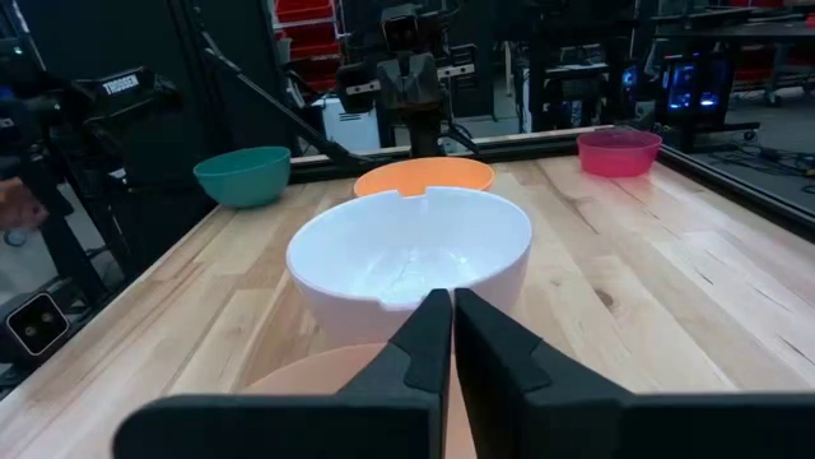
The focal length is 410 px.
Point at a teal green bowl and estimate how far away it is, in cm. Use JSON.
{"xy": [242, 177], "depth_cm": 60.7}
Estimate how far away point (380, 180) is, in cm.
52.5
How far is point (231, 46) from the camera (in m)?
1.471
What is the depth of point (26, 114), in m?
0.573
